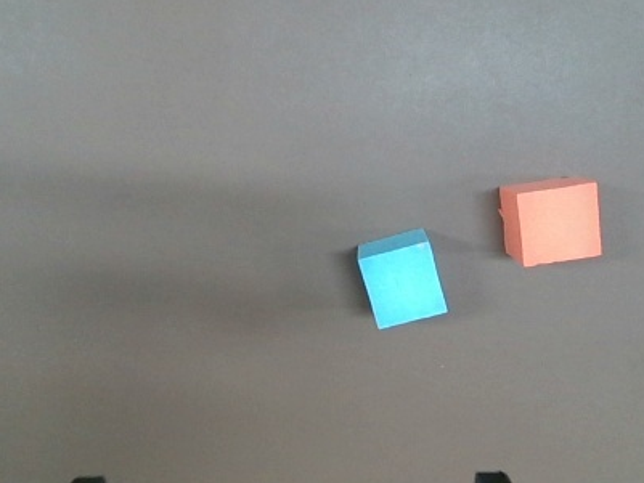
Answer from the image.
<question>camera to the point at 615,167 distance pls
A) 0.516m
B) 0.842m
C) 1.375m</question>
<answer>A)</answer>
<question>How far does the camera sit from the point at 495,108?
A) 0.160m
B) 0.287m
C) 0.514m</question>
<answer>C)</answer>
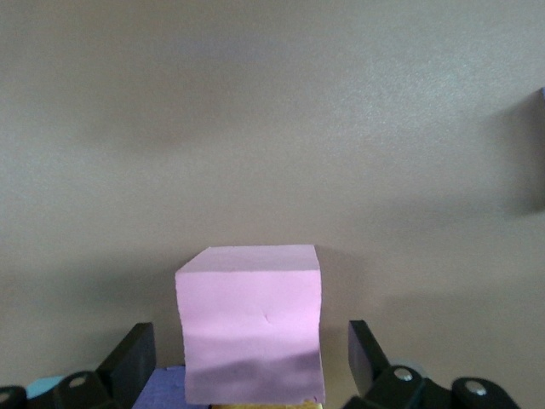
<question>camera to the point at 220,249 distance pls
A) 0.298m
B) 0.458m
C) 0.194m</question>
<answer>C)</answer>
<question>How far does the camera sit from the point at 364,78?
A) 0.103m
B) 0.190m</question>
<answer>B)</answer>
